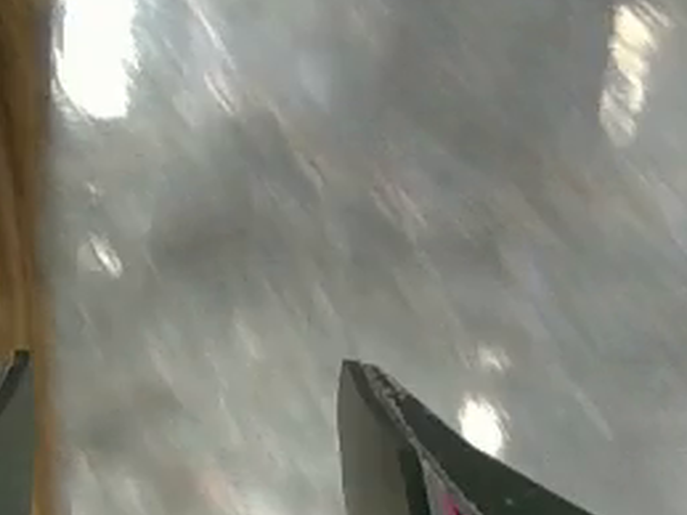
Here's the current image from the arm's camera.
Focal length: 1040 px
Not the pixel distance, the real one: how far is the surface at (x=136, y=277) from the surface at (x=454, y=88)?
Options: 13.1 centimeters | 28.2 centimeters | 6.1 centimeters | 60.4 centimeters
6.1 centimeters
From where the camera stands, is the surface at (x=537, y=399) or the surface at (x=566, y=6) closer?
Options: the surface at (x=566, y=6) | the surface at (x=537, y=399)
the surface at (x=566, y=6)
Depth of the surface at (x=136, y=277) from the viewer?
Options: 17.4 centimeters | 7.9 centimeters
17.4 centimeters
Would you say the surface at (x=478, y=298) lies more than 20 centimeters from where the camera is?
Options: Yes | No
No
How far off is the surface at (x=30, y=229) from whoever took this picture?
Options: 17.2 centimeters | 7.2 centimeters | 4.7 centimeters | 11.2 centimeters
17.2 centimeters
